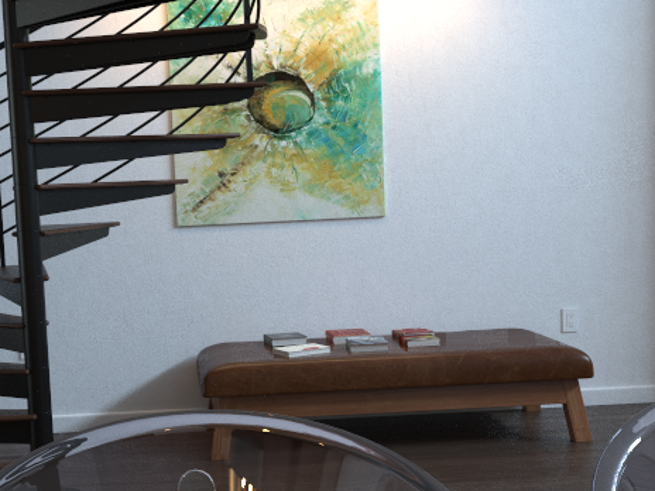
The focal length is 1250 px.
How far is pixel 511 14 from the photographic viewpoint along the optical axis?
6710 millimetres

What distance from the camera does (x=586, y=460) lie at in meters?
5.53

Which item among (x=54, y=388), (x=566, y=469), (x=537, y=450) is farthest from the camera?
(x=54, y=388)

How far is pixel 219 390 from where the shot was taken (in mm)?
5679

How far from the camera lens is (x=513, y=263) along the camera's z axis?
6.77 m

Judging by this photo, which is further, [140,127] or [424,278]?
[424,278]

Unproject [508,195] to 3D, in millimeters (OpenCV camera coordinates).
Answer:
(944, -258, 6753)

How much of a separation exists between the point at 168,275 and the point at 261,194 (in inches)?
25.6

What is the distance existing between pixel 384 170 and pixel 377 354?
1215mm

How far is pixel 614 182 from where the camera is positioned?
6.82m

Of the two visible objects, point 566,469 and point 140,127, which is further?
point 140,127

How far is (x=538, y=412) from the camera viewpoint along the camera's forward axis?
6681mm

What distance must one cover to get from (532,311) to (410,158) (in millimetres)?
1045

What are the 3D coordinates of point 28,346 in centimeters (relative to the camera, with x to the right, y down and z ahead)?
(-121, 41, 497)

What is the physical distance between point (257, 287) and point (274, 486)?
210 inches

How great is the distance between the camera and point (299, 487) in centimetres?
128

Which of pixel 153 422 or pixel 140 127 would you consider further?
pixel 140 127

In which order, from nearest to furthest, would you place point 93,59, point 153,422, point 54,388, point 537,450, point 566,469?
point 153,422 < point 93,59 < point 566,469 < point 537,450 < point 54,388

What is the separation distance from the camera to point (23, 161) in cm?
494

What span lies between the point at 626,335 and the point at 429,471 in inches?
76.0

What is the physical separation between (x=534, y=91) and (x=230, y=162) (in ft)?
5.33

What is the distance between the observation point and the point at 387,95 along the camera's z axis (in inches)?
262

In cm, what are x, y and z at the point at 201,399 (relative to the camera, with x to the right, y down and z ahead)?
(-67, 82, 659)
